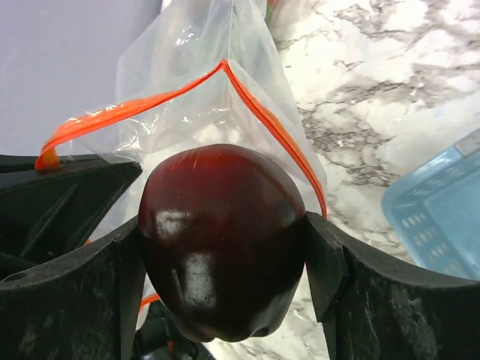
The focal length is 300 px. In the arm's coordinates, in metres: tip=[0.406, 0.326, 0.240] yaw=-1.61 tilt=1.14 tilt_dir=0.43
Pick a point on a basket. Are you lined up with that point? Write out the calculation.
Basket: at (430, 206)
Spot straight below the gripper: (380, 207)
Gap right in the picture ≈ 0.046 m
Gap up in the picture ≈ 0.001 m
Picture right, in the arm's axes = (cos(yaw), sin(yaw)) = (cos(-1.61), sin(-1.61)) = (-0.039, -0.999)
Picture up, in the arm's axes = (-sin(yaw), cos(yaw)) = (0.999, -0.039)
Move = gap right * picture right + gap up * picture up = 0.046 * (-0.039, -0.999) + 0.001 * (0.999, -0.039) = (-0.001, -0.046) m
New position = tip + move = (0.406, 0.326) + (-0.001, -0.046) = (0.405, 0.280) m
Length of the move = sqrt((-0.001)^2 + (-0.046)^2) = 0.046 m
Lined up (within 0.02 m)? 0.046 >= 0.02, so no
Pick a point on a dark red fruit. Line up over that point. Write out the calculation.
Dark red fruit: at (222, 210)
Spot straight below the gripper: (380, 207)
Gap right in the picture ≈ 0.031 m (measured parallel to the ground, though from here the point appears left of the landing spot)
Gap up in the picture ≈ 0.005 m
Picture right, in the arm's axes = (cos(yaw), sin(yaw)) = (cos(-1.61), sin(-1.61)) = (-0.039, -0.999)
Picture up, in the arm's axes = (-sin(yaw), cos(yaw)) = (0.999, -0.039)
Move = gap right * picture right + gap up * picture up = 0.031 * (-0.039, -0.999) + 0.005 * (0.999, -0.039) = (0.004, -0.031) m
New position = tip + move = (0.406, 0.326) + (0.004, -0.031) = (0.410, 0.295) m
Length of the move = sqrt(0.004^2 + (-0.031)^2) = 0.031 m
Lined up already (within 0.02 m)? 0.031 >= 0.02, so no
